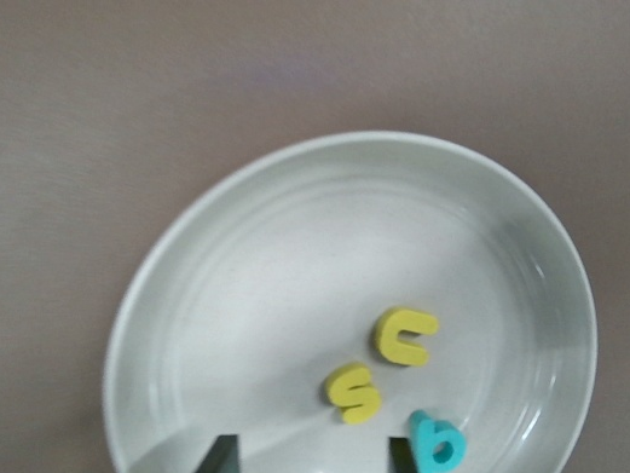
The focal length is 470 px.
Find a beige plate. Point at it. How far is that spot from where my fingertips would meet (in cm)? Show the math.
Where the fingertips would meet: pixel (315, 462), depth ≈ 16.4 cm
Beige plate: pixel (319, 242), depth ≈ 18.6 cm
Ahead = object depth − fingertip depth = 18.6 − 16.4 = 2.2 cm
Right of the fingertips ≈ 0.0 cm
Down from the fingertips ≈ -7.9 cm
Total distance = √(ahead² + right² + down²) = √(2.2² + 0.0² + (-7.9)²) = 8.2 cm
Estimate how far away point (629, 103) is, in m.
0.211
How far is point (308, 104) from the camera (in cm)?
18.2
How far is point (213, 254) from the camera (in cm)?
17.3
